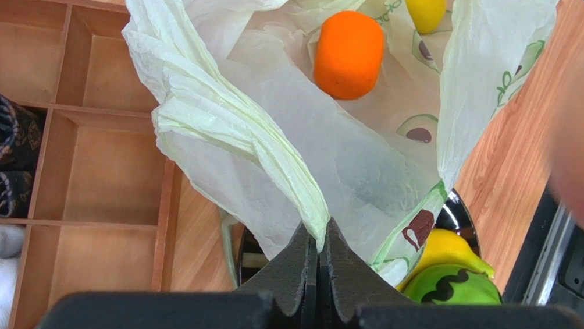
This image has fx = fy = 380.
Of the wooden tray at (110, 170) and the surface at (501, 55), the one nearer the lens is the surface at (501, 55).
